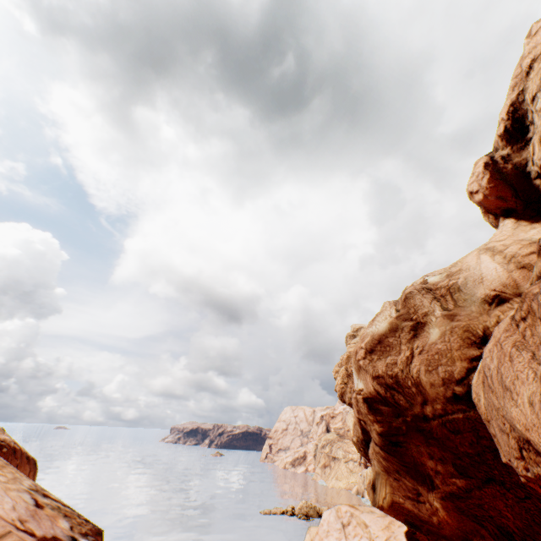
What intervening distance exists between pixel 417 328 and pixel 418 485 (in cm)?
985

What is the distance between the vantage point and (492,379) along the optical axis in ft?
36.5

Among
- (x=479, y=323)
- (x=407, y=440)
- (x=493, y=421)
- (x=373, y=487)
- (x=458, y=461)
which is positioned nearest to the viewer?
(x=493, y=421)

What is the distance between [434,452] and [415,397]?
3426 mm

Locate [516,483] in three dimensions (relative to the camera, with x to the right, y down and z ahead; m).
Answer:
(12.56, 10.84, 13.79)

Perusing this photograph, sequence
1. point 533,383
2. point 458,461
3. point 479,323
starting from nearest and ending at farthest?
point 533,383 → point 479,323 → point 458,461

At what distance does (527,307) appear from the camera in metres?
9.79

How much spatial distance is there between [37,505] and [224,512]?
69.7m

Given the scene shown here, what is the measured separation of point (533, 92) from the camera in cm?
1307

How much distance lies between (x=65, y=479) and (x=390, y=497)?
102496 mm

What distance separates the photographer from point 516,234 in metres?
14.1

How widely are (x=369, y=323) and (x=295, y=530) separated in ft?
177

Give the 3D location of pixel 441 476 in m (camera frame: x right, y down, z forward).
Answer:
(10.01, 12.04, 15.82)

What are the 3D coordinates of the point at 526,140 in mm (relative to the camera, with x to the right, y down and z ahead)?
(13980, -7094, 14789)

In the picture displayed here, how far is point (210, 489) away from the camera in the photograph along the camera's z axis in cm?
7756

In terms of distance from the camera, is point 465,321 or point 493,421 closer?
point 493,421

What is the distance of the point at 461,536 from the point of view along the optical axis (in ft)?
50.8

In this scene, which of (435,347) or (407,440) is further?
(407,440)

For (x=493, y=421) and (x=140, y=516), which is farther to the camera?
(x=140, y=516)

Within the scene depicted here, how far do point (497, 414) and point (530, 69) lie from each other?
55.5 feet

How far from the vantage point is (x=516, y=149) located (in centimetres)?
1508

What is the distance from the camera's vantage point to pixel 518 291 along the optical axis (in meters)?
13.1

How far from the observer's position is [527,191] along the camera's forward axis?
1468 cm
